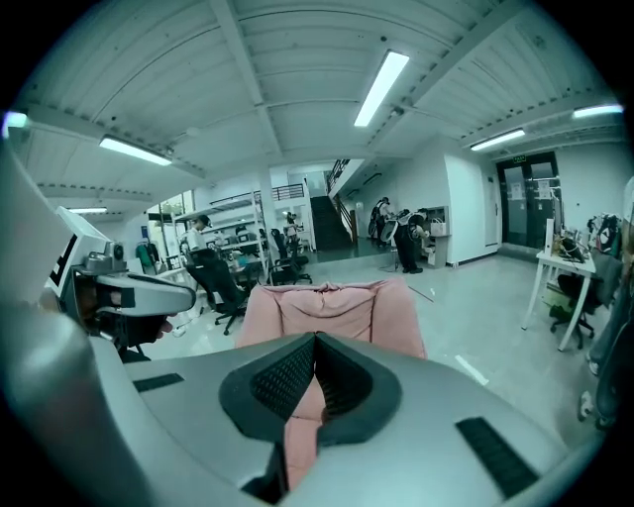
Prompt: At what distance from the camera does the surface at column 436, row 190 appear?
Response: about 2.55 m

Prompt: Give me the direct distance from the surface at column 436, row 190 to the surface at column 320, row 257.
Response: about 3.24 m

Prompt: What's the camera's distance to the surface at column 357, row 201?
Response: about 5.39 m

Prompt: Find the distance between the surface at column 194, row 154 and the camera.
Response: about 1.91 m

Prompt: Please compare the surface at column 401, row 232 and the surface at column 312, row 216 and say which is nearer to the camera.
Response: the surface at column 401, row 232

